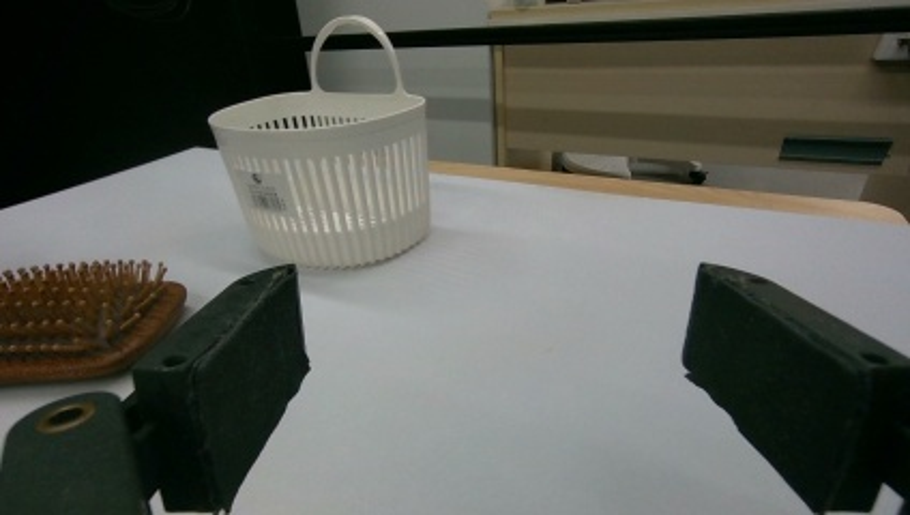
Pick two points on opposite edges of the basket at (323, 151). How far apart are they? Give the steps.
Physical size: about 13.6 cm
Edge pixels: (235, 186), (424, 115)
Size in pixels = sqrt((424 - 235)^2 + (186 - 115)^2) = 202 px
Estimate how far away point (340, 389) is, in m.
0.224
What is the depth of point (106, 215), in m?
0.455
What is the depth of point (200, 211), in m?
0.449
